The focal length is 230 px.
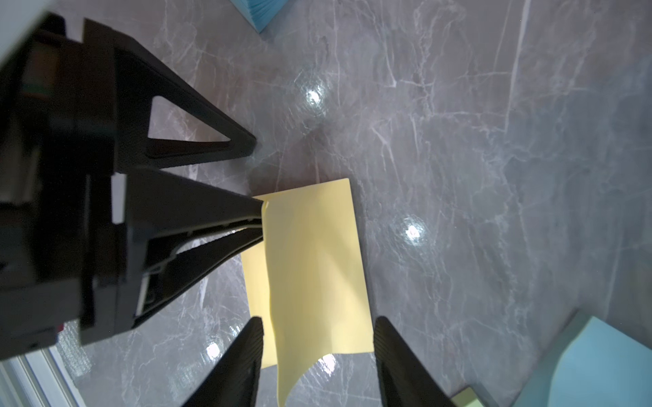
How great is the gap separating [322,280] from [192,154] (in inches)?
4.31

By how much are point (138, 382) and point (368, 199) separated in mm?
232

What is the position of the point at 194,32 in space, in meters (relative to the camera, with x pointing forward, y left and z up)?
(0.170, 0.093, 0.116)

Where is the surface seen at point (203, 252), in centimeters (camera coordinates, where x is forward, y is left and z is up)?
(10.9, 5.5, -2.4)

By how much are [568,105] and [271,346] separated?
0.231m

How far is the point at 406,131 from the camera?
0.144 metres

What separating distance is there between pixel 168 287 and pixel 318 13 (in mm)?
173

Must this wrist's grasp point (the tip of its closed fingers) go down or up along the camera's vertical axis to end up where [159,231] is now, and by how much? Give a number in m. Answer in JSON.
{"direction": "up", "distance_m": 0.042}

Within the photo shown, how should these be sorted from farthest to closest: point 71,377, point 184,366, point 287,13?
1. point 71,377
2. point 184,366
3. point 287,13

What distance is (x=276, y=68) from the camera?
15.9 centimetres

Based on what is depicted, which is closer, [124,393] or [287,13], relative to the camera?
[287,13]

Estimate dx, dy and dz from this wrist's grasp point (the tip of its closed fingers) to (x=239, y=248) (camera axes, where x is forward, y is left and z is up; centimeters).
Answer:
(2.0, 4.1, 2.7)

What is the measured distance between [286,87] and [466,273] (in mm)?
162

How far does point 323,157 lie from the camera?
155mm

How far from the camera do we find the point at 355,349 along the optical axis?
0.149 m

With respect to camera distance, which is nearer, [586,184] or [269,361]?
[586,184]

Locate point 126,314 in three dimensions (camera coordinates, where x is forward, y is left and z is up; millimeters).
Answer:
(78, 66, -37)

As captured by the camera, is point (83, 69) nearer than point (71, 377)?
Yes

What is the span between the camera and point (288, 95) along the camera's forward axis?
0.519ft

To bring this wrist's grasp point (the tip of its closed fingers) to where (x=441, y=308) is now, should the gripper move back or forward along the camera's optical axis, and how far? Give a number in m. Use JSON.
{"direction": "forward", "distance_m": 0.048}

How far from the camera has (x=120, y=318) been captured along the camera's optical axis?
78 mm

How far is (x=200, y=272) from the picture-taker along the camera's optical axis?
105 mm

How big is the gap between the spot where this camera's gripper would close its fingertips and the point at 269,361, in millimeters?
98

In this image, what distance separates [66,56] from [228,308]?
0.505 ft

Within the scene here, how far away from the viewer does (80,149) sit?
0.217 feet

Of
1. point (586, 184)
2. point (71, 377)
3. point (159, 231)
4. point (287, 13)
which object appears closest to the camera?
point (159, 231)

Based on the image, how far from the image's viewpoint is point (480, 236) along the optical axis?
0.138 meters
